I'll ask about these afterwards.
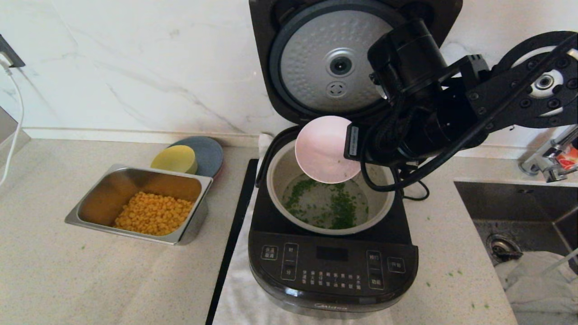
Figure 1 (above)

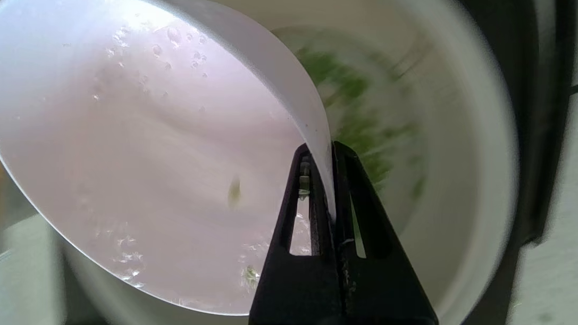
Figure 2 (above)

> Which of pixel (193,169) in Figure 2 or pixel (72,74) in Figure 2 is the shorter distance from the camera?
pixel (72,74) in Figure 2
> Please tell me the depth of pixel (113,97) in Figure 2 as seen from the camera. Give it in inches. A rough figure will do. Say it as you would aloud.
six inches
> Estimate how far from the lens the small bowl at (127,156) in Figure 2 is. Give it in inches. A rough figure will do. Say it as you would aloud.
six inches
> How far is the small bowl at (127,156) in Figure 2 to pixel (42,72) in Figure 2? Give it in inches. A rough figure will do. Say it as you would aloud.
two inches
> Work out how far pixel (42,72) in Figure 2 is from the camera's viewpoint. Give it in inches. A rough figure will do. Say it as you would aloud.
five inches
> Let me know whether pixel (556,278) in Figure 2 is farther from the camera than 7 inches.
yes
